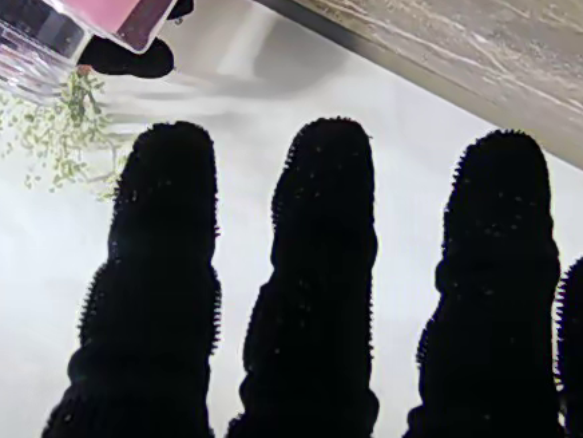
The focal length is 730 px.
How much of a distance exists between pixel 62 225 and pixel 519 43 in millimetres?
511

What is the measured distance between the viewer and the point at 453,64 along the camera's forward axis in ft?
1.550

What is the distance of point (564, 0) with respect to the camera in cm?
28.1

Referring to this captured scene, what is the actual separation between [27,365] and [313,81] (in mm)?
392

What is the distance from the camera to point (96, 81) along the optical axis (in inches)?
28.80

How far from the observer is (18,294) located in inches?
28.72

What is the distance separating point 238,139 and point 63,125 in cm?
19.4

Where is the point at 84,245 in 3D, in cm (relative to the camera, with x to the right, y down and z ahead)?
(-20.6, 2.6, 71.8)

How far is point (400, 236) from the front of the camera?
2.094 ft

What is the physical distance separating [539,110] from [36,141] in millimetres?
505

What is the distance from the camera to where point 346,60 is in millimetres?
664

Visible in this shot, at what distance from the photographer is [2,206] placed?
747 mm

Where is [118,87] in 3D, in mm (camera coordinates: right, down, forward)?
(-176, -134, 725)

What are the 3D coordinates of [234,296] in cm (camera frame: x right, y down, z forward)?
(-5.3, 7.0, 67.4)

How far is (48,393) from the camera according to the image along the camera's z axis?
0.704m

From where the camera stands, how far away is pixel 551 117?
0.462m
